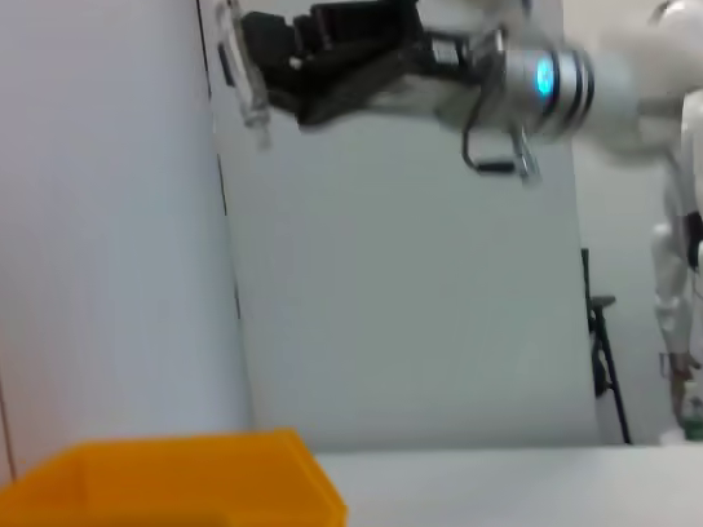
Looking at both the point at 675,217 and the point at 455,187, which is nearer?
the point at 455,187

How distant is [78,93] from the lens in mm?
673

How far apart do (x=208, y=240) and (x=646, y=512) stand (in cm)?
51.8

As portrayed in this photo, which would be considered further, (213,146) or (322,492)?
(213,146)

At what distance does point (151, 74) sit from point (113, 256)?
0.205 metres

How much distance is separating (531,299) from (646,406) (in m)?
1.975

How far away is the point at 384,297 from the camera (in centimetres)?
88.5

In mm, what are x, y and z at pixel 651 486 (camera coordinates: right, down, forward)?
(265, 198, 699)

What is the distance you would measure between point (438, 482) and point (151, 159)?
1.392ft

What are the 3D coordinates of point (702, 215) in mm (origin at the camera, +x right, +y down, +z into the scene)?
(787, -108, 1789)

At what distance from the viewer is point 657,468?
29.07 inches

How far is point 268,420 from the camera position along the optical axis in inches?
37.32

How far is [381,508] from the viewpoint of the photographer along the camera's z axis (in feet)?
2.372

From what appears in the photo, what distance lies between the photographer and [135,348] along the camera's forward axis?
724 mm

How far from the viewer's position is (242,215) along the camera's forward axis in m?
0.921

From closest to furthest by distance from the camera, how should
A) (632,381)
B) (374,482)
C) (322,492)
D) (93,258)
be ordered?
(322,492) < (93,258) < (374,482) < (632,381)

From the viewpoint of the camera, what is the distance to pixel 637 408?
8.562ft
